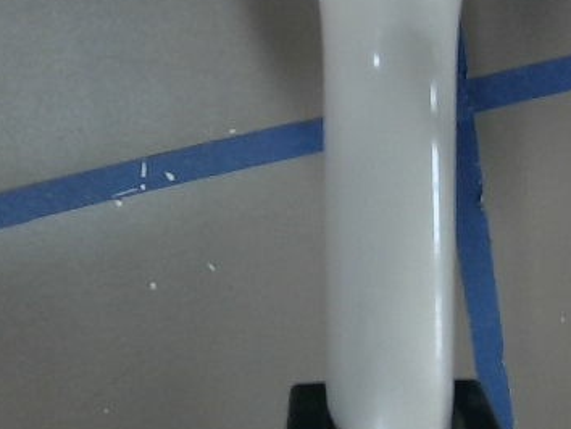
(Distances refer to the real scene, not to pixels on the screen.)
How far from pixel (255, 154) is pixel (31, 294)? No need to be exact.
8 cm

How far away from the viewer does pixel (255, 154) sit? No need to be exact.
20 cm

Estimate depth: pixel (291, 420). No need to be exact.
14 cm

Guess how far pixel (279, 126) is from the lens. No need to be exact.
20 cm

